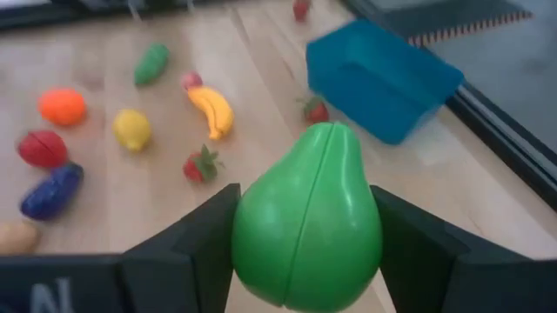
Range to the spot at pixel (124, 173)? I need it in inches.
13.6
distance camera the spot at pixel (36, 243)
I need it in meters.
0.291
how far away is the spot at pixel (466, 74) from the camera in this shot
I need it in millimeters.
1863
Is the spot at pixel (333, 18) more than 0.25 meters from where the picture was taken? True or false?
True.
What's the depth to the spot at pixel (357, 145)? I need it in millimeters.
98
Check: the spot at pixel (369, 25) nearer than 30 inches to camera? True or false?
True.
